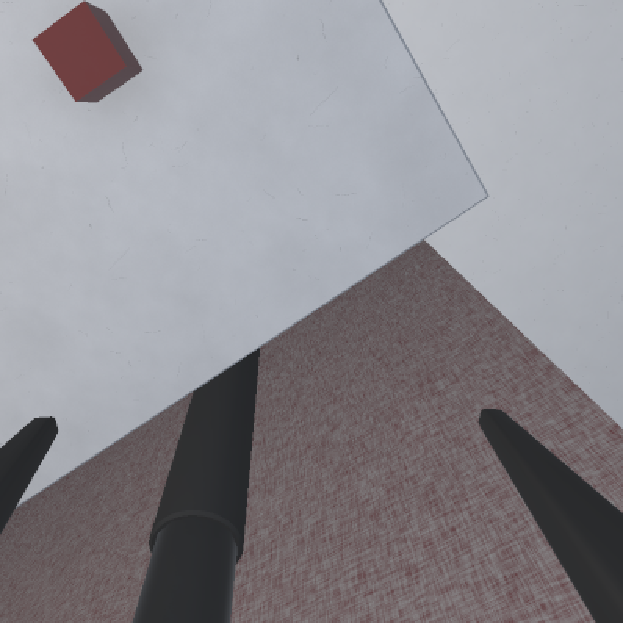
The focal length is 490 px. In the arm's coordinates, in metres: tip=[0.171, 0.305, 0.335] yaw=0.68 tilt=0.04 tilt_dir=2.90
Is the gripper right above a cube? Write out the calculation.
Cube: pixel (88, 54)
Spot straight below the gripper: (277, 209)
Error right in the picture: about -0.109 m
Error up in the picture: about 0.099 m
Picture right, in the arm's axes = (cos(yaw), sin(yaw)) = (cos(0.68), sin(0.68)) = (0.778, 0.629)
Picture up, in the arm's axes = (-sin(yaw), cos(yaw)) = (-0.629, 0.778)
Move = error right * picture right + error up * picture up = -0.109 * (0.778, 0.629) + 0.099 * (-0.629, 0.778) = (-0.147, 0.008) m
Target = tip + move = (0.171, 0.305) + (-0.147, 0.008) = (0.024, 0.313) m
Distance to move = sqrt((-0.147)^2 + 0.008^2) = 0.147 m
Lined up (within 0.02 m)? 0.147 >= 0.02, so no
